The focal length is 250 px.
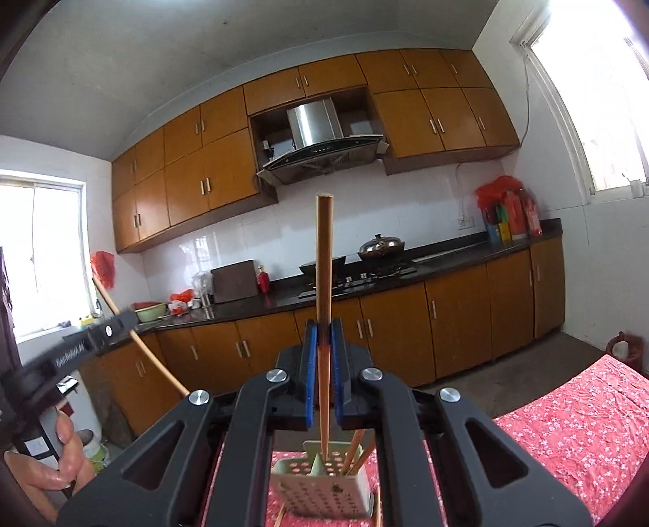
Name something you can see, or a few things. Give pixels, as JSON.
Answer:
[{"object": "red flowered cloth", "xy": [568, 426]}]

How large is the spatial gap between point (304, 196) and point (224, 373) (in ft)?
4.706

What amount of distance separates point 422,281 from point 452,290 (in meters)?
0.197

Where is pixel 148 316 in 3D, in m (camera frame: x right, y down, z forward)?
(-1.550, 0.470, 1.783)

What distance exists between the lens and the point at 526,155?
4.339 ft

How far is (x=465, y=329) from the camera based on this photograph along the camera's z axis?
4.239ft

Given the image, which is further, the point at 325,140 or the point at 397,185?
the point at 397,185

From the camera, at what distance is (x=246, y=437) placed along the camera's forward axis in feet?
0.162

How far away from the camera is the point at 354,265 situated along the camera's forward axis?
179.4 centimetres

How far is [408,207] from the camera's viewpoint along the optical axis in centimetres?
182.4

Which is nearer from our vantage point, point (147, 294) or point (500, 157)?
point (500, 157)

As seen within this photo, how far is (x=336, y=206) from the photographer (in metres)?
1.888

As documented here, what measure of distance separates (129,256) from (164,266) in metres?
0.423

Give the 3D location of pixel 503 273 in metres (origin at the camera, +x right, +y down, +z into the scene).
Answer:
(1.088, 0.059, 1.234)

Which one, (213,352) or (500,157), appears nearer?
(213,352)

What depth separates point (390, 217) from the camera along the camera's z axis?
184.6 cm

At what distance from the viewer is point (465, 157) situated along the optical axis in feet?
5.216
